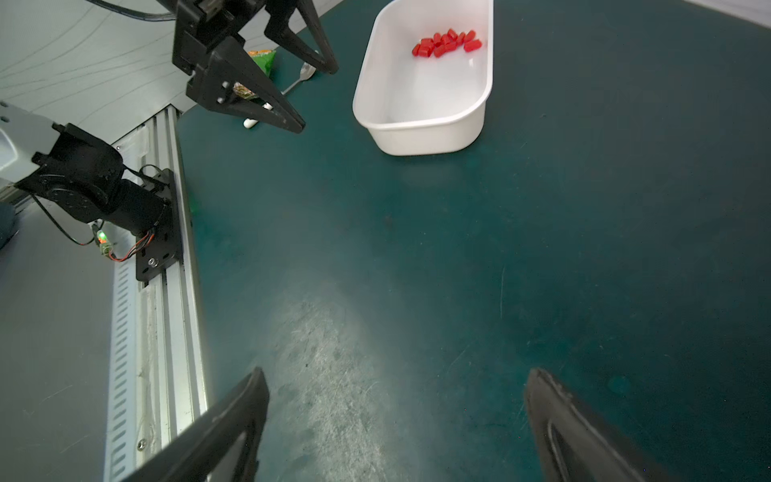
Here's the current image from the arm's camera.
(1) How much reach is still needed along the approach axis to get level with the aluminium rail at (167, 333), in cm? No need to be exact. Return JSON.
Solution: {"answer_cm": 20}
(2) Estimate the left/right move needed to align the gripper with the white storage box at (425, 95). Measure in cm. No need to be exact. Return JSON. Use signs: + is right.
Solution: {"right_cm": 5}
(3) I'm aiming for the aluminium rail at (167, 333): left or right from here? Return JSON.
Solution: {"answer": "left"}
(4) how far in front of the tool tip is the white storage box at (425, 95), along the approach
Measure in cm. No need to be exact. Return JSON.
Solution: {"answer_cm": 40}
(5) Is it an upward or downward move in the gripper's image to point at the white storage box at (425, 95)? Return JSON.
Solution: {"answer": "up"}
